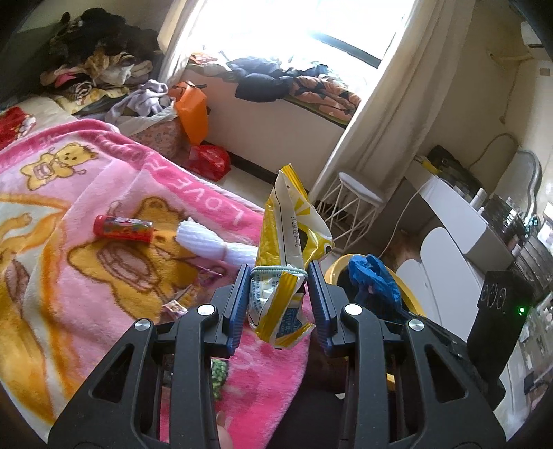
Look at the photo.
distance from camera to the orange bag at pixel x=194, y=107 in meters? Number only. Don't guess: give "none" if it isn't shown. 1.20
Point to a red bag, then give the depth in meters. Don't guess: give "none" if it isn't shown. x=207, y=161, 1.38 m
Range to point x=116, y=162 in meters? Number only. 0.34
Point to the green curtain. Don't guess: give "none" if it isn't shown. none
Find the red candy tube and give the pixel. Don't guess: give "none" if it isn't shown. x=123, y=230
